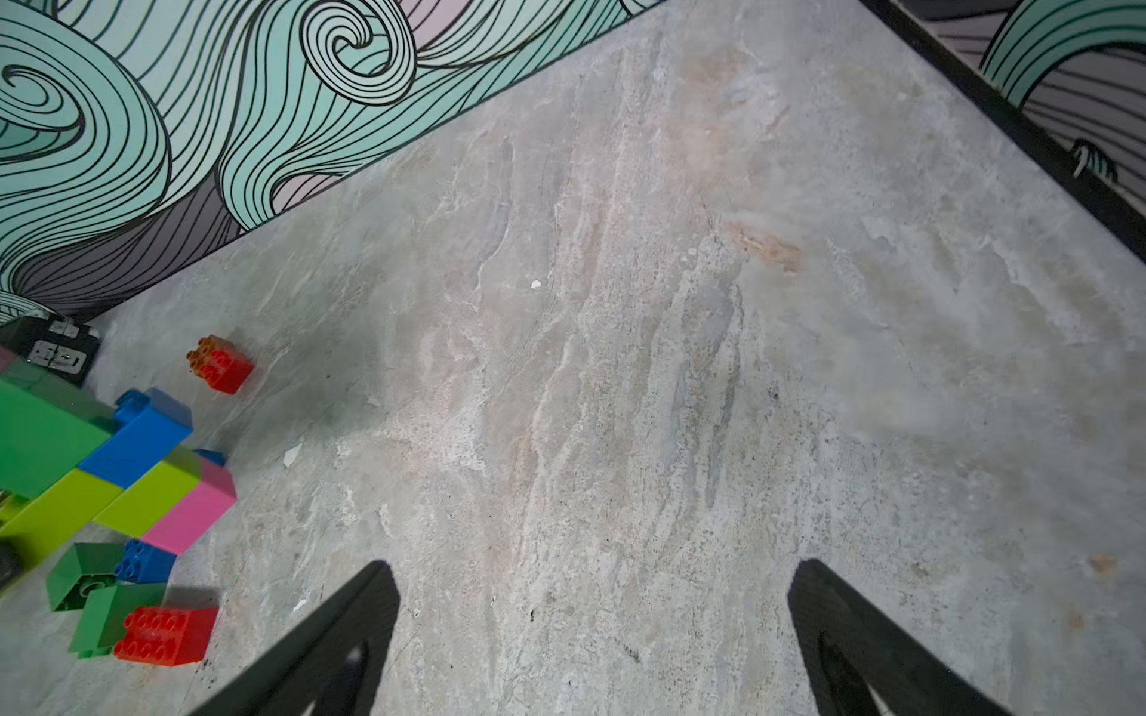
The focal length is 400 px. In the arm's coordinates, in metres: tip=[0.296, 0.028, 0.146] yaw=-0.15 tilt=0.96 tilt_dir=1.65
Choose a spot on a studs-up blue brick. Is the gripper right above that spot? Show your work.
Studs-up blue brick: at (145, 568)
Spot straight below the gripper: (666, 575)
Offset right in the image ≈ -0.411 m
Offset up in the image ≈ -0.003 m
Image right, in the arm's axes = (cos(yaw), sin(yaw)) = (cos(-0.15), sin(-0.15)) = (0.989, -0.149)
Image up, in the arm's axes = (-sin(yaw), cos(yaw)) = (0.149, 0.989)
Move = offset right × image right + offset up × image up = -0.411 × (0.989, -0.149) + (-0.003) × (0.149, 0.989) = (-0.407, 0.058) m
Target = tip + move = (0.296, 0.028) + (-0.407, 0.058) = (-0.111, 0.086) m
Length of the move = √((-0.407)² + 0.058²) = 0.411 m
Lined up (within 0.02 m)? 0.411 ≥ 0.02, so no
